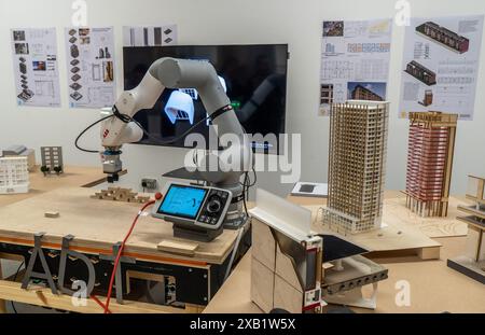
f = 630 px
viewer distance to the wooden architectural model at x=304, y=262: 2.10 m
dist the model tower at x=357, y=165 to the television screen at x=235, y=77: 2.17 m
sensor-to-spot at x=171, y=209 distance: 2.76 m
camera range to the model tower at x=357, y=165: 2.79 m
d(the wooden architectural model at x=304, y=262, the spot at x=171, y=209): 0.85 m
